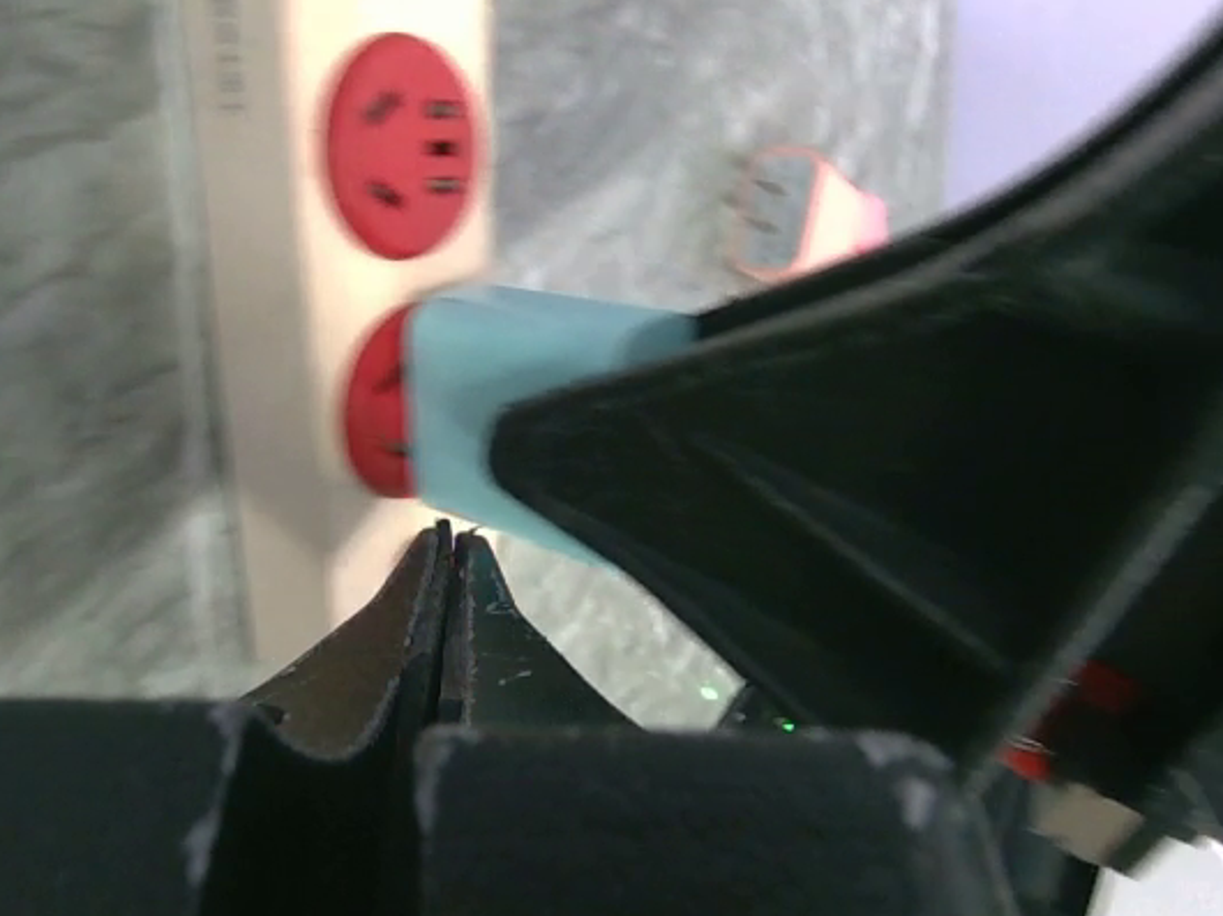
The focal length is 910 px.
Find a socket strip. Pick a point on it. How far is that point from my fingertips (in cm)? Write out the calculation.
Where the fingertips would meet: at (456, 551), depth ≈ 14.9 cm
Socket strip: at (282, 1), depth ≈ 13.4 cm
Forward = object depth − fingertip depth = 13.4 − 14.9 = -1.5 cm
Right of the fingertips ≈ -2.5 cm
Down from the fingertips ≈ -8.4 cm
Straight-line distance = √(forward² + right² + down²) = √((-1.5)² + (-2.5)² + (-8.4)²) = 8.9 cm
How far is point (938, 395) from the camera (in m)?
0.099
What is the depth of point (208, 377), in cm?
16.9
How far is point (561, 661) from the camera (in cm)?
9.3
